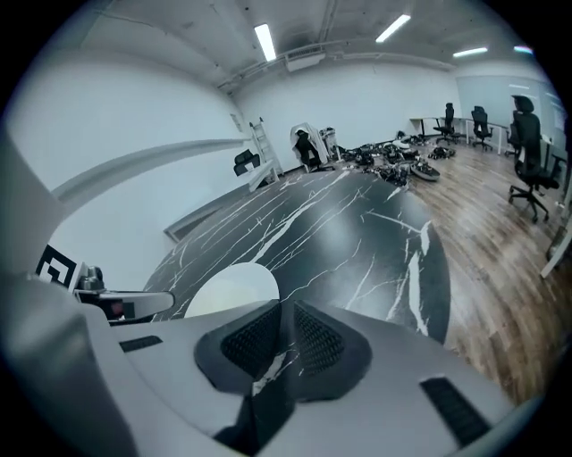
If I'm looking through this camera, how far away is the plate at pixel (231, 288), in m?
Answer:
The camera is 0.173 m from the plate at pixel (231, 288).
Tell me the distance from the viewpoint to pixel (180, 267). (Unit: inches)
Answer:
Looks like 12.2 in.
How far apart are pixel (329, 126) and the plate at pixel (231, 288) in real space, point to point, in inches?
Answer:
Just about 175.6 in.
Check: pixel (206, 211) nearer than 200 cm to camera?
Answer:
yes
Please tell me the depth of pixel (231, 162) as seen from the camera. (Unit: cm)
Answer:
244.0 cm.
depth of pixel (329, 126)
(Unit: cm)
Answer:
317.2 cm or so.
